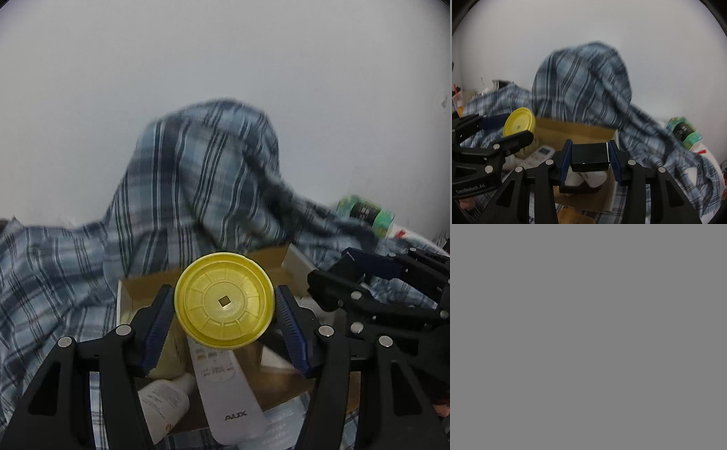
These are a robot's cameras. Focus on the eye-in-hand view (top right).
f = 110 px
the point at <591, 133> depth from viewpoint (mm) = 264
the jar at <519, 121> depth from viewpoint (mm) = 129
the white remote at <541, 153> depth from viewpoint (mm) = 201
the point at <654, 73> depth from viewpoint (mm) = 286
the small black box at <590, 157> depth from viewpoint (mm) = 107
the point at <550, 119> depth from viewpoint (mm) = 272
